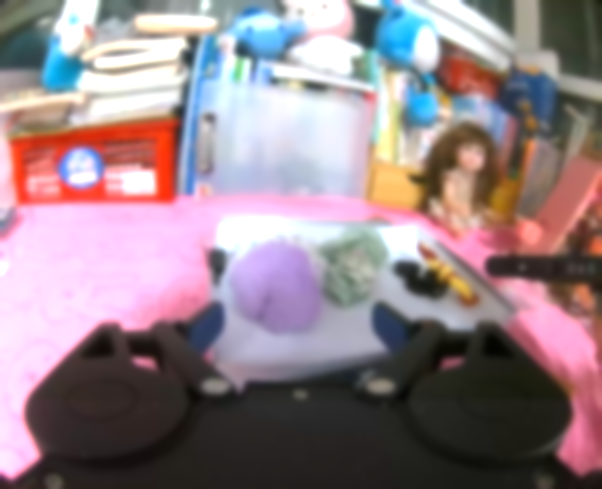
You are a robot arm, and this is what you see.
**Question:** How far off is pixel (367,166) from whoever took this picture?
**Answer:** It's roughly 52.8cm from the lens.

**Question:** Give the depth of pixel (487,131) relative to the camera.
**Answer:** 60.2cm, roughly.

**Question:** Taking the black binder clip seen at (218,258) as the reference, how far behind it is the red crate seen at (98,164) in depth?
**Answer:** 13.8cm more distance.

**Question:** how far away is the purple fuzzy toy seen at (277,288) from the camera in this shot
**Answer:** About 21.3cm.

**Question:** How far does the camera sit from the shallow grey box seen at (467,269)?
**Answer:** Somewhere near 31.2cm.

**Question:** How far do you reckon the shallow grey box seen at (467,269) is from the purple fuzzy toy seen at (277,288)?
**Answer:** Close to 25.1cm.

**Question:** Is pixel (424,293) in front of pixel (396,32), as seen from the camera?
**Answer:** Yes.

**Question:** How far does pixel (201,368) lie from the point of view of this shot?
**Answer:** About 6.6cm from the camera.

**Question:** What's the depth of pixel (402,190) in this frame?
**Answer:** 57.9cm.

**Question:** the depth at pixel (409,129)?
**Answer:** It's about 58.6cm away.

